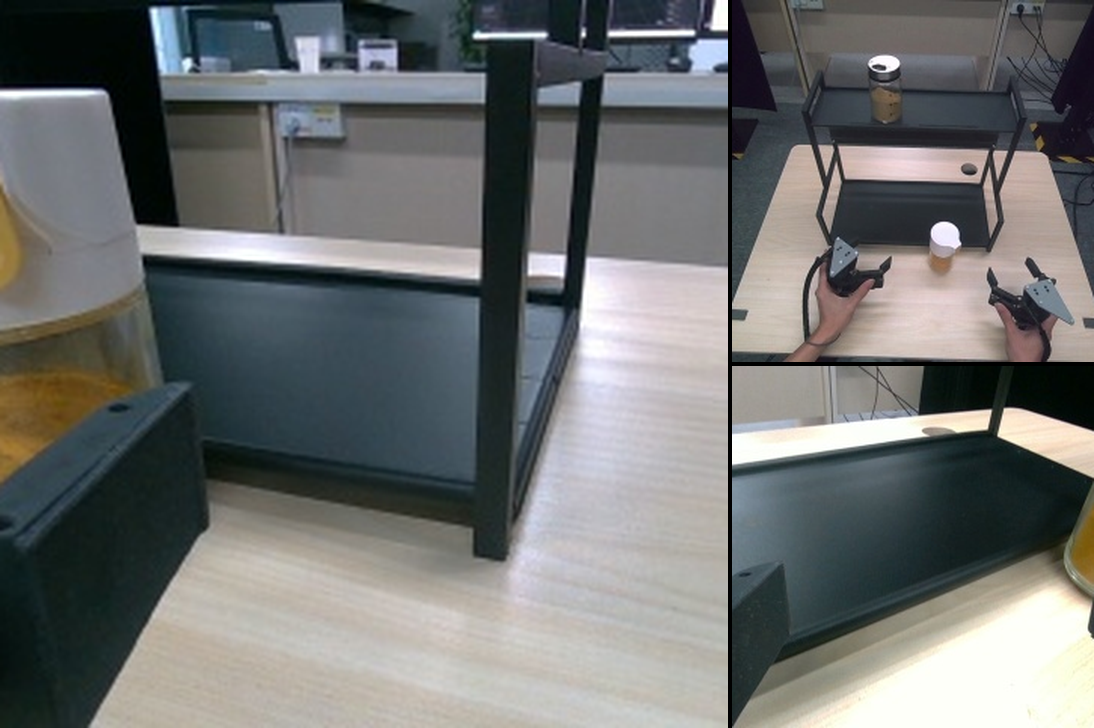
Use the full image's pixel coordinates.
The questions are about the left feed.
Camera distance of point (x=68, y=568)? Use inches. 2.5in
Which is at less depth: point (x=46, y=141) or point (x=210, y=152)? point (x=46, y=141)
Based on this photo, what's the distance between point (x=68, y=568) and point (x=46, y=141)? Use inches. 5.1in
From the camera, how far is point (x=182, y=99)? Use inches. 62.9in
Depth to point (x=425, y=690), please. Use inches. 6.8in
how far away is point (x=638, y=584) from the camera in this shot
Use inches. 8.0in
